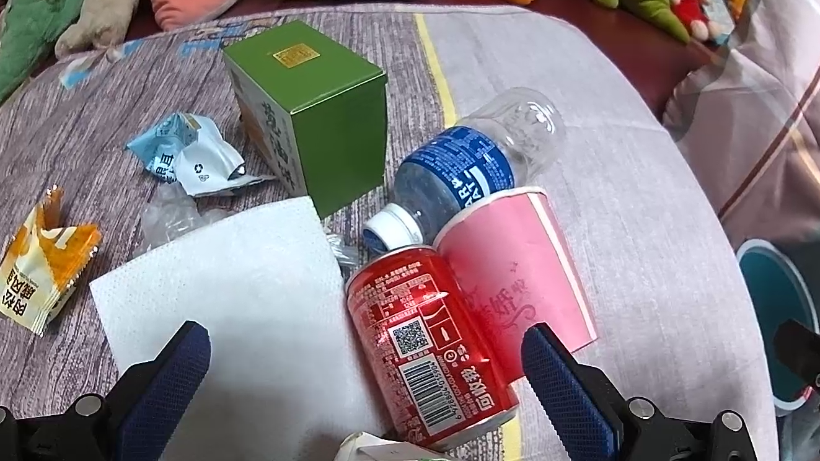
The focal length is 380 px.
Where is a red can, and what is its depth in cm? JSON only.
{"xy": [427, 346], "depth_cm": 15.4}
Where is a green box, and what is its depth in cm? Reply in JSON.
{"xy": [311, 116], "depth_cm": 18.2}
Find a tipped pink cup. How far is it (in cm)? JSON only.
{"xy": [516, 271], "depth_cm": 16.2}
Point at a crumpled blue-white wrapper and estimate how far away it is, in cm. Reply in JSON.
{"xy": [187, 153], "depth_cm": 24.1}
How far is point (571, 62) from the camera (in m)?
0.366
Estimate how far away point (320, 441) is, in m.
0.146
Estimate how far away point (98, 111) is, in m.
0.348
